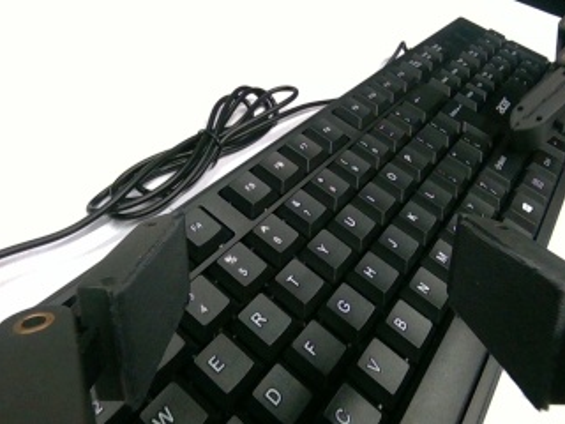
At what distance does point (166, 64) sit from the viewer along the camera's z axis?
246mm

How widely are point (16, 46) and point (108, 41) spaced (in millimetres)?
52

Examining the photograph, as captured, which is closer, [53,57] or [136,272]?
[136,272]

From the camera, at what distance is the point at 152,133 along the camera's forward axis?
0.664ft

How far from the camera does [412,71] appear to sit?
0.805 feet

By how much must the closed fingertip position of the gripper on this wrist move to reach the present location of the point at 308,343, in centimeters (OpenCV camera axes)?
(-0.2, 3.5, 1.0)

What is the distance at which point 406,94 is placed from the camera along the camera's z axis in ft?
0.777

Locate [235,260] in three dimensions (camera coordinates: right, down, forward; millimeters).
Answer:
(-17, 17, 136)

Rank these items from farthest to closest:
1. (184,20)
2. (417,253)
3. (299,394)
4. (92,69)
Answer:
(184,20) > (92,69) > (417,253) > (299,394)

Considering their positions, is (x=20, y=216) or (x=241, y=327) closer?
(x=241, y=327)

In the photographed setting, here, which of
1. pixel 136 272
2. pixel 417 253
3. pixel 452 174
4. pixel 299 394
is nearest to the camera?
pixel 136 272

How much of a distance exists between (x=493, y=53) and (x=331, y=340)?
0.277 meters

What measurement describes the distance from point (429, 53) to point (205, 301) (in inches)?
9.37

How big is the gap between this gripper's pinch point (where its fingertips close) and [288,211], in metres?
0.044

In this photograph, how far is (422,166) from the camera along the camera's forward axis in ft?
0.618

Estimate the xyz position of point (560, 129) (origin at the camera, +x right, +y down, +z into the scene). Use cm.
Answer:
(14.5, -4.3, 19.7)

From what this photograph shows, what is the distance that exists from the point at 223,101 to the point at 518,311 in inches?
7.01

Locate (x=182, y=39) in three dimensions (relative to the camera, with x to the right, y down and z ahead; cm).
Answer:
(-7.0, -12.0, 26.7)

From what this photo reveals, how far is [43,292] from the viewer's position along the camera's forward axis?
13.9 cm

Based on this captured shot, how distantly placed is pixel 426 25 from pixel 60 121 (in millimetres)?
309

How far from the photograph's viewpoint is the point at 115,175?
0.591ft

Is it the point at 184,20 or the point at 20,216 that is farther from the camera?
the point at 184,20

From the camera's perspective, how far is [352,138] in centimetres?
19.7

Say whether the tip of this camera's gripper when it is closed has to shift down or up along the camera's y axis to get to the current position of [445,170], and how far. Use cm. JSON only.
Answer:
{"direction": "up", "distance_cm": 2.8}

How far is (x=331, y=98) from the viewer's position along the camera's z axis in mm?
245

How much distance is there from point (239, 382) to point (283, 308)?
0.030 metres

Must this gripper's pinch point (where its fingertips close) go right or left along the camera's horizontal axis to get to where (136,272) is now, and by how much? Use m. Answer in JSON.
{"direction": "left", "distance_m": 0.037}
